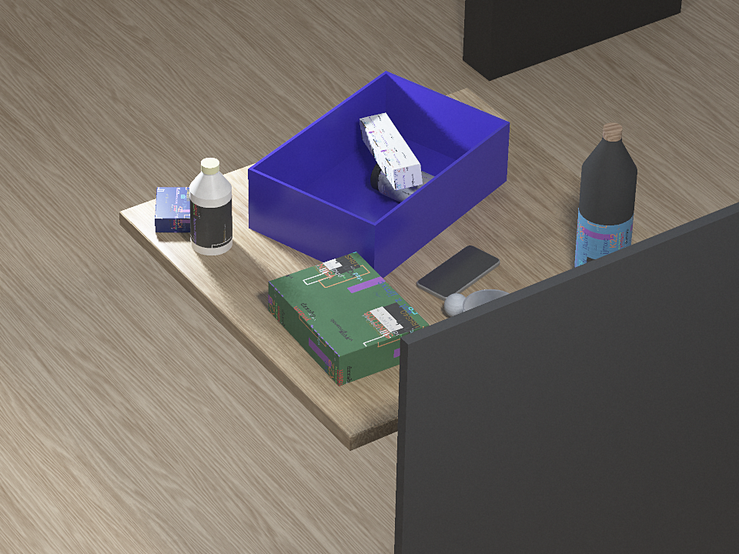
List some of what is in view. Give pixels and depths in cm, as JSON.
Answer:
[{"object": "bottle", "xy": [211, 210], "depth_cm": 465.7}]

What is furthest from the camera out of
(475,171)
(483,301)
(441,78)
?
(441,78)

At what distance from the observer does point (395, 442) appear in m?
5.45

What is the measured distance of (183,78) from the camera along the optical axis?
646.5 cm

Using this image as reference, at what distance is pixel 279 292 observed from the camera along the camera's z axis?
4.54 metres

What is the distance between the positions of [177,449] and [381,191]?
851mm

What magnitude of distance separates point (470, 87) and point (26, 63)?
100.8cm

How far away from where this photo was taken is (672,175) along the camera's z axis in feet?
20.29

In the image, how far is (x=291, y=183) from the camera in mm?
4823

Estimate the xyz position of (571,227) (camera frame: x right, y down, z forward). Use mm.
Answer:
(338, -83, 4792)

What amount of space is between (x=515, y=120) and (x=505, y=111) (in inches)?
1.66

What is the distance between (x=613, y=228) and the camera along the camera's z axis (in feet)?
14.88

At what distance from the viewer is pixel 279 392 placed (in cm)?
556.7

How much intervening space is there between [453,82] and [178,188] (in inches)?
69.09

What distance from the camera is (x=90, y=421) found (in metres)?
5.49

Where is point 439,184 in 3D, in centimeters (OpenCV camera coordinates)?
(11.4, -15.2, 470.5)

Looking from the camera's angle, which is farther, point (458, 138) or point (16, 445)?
point (16, 445)

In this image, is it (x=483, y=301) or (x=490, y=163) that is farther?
(x=490, y=163)
